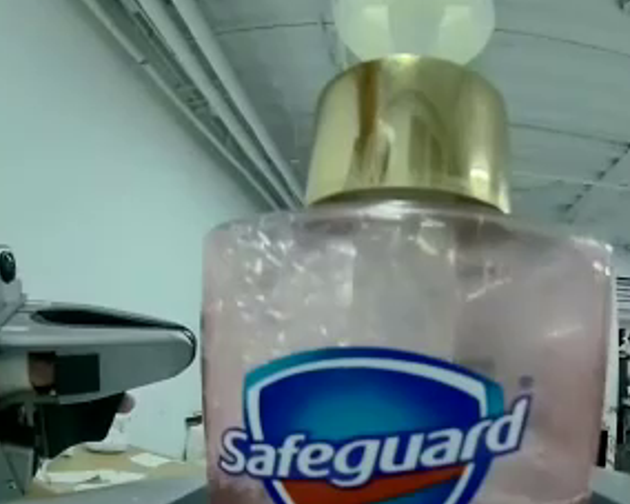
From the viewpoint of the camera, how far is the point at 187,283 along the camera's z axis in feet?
7.950

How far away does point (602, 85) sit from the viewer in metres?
1.482

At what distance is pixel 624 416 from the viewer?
232.7cm

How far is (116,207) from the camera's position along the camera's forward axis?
5.996 ft

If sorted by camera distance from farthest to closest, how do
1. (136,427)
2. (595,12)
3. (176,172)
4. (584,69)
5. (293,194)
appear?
(293,194)
(176,172)
(136,427)
(584,69)
(595,12)

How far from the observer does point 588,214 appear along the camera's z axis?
2597mm

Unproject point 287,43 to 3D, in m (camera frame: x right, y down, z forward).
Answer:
(-0.212, -1.223, 1.909)

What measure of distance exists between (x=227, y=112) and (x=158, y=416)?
6.383ft

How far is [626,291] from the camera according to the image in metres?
3.578

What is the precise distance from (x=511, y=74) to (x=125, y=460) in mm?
2731

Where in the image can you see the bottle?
(402, 465)

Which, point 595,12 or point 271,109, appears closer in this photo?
point 595,12

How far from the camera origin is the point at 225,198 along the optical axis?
2832 mm

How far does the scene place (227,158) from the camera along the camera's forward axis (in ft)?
9.289

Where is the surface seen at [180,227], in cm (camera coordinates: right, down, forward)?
(-91.3, -17.3, 234.6)

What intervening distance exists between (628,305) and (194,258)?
5528 mm

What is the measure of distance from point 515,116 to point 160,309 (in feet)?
8.853

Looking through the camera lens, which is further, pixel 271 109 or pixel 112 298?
pixel 271 109
